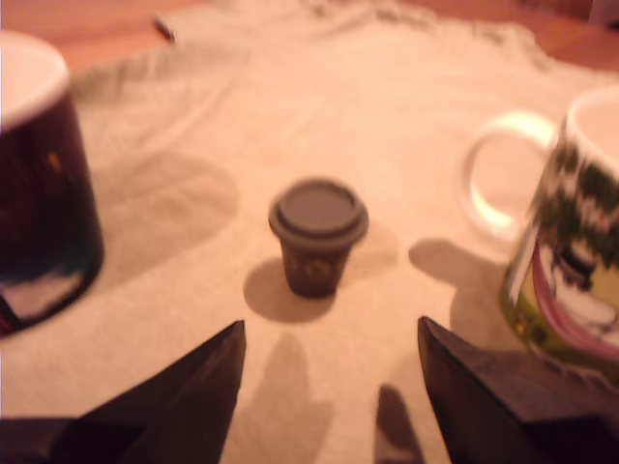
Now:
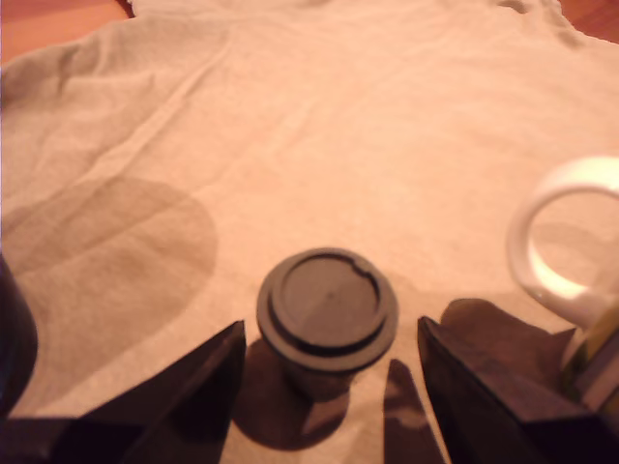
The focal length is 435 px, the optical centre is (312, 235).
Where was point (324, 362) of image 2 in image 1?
[314, 240]
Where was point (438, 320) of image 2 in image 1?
[408, 252]
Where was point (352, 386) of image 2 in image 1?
[338, 288]
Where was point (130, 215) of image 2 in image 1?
[172, 176]
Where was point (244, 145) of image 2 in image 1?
[261, 133]
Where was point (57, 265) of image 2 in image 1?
[118, 206]
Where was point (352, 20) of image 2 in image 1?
[354, 48]
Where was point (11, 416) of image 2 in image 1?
[86, 294]
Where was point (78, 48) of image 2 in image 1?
[131, 62]
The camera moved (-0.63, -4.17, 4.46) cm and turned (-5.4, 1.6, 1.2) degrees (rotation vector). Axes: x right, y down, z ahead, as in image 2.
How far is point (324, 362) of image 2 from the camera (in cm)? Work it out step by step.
Same point in image 1: (314, 240)
Lens distortion: small
Without the rotation = (314, 240) rotated by (5.4, -1.6, -1.2) degrees = (302, 199)
Parallax in y = 199 - 362 = -163 px
Pixels from centre = 199 - 235 = -36 px
Depth = (focal length · move down - pixels from centre · move ahead) / parallax = (435 · (-4.17) - (-36) · 4.46) / (-163) = (-1813.95 - (-160.56)) / (-163) = -1653.39 / (-163) = 10.1 cm
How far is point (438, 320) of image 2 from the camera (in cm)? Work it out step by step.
Same point in image 1: (408, 252)
Lens distortion: small
Without the rotation = (408, 252) rotated by (5.4, -1.6, -1.2) degrees = (395, 209)
Parallax in y = 209 - 320 = -111 px
Pixels from centre = 209 - 235 = -26 px
Depth = (focal length · move down - pixels from centre · move ahead) / parallax = (435 · (-4.17) - (-26) · 4.46) / (-111) = (-1813.95 - (-115.96)) / (-111) = -1697.99 / (-111) = 15.3 cm
